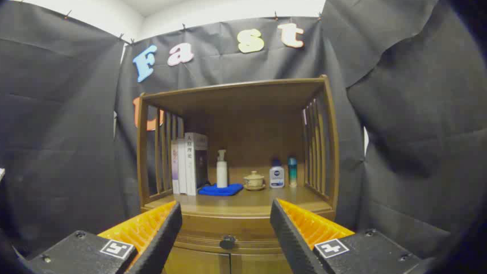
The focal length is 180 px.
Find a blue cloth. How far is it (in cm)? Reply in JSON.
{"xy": [212, 191], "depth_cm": 64.4}
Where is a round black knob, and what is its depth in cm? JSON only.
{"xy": [227, 243], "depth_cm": 36.4}
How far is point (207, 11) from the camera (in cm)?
194.4
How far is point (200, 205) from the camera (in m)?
0.512
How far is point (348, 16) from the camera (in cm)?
75.9
